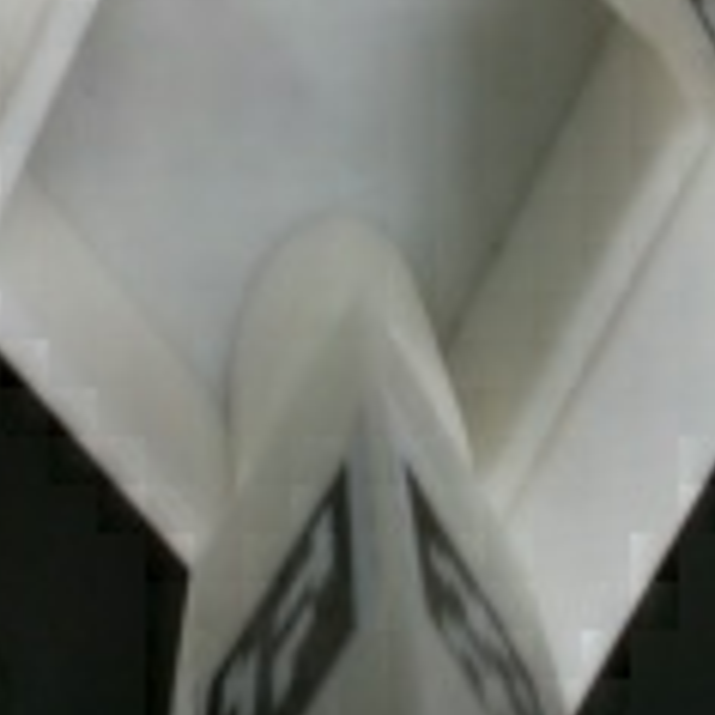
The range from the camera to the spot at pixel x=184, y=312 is 15 cm.
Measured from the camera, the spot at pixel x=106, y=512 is 15 cm away.
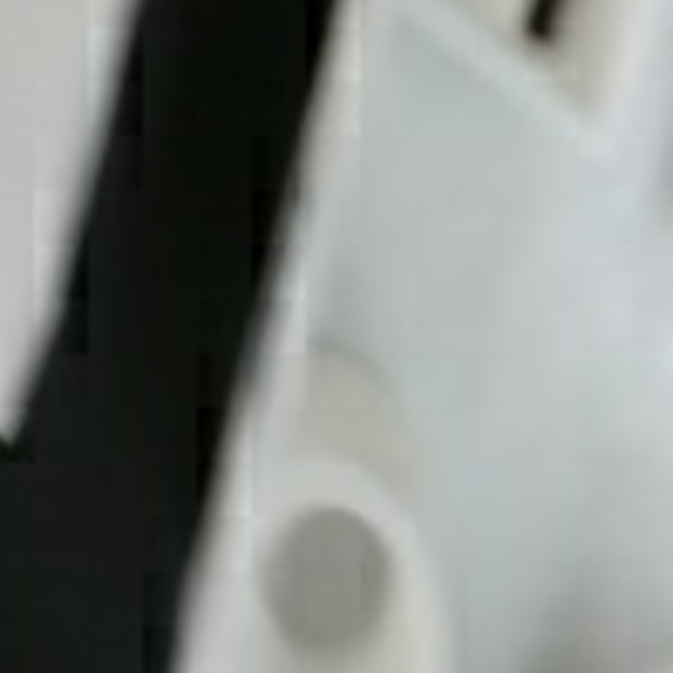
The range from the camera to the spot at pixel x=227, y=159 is 17 cm.
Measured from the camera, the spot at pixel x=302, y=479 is 15 cm away.
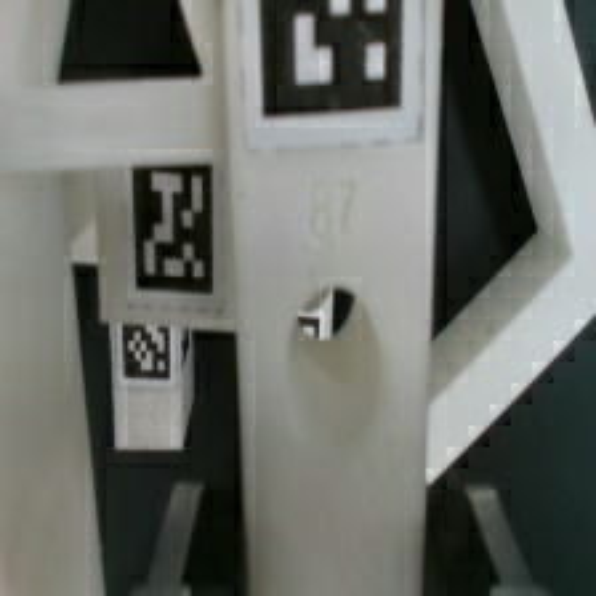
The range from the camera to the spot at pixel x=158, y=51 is 20 cm.
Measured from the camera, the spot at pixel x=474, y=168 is 21 cm away.
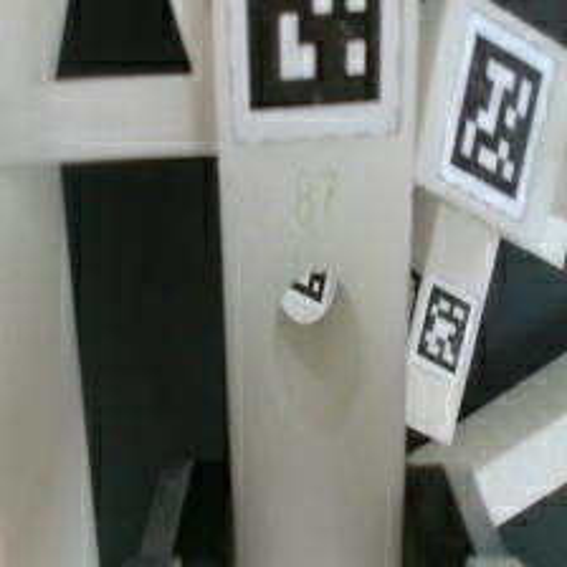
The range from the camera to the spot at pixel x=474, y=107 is 11 cm.
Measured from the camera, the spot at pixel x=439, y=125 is 11 cm away.
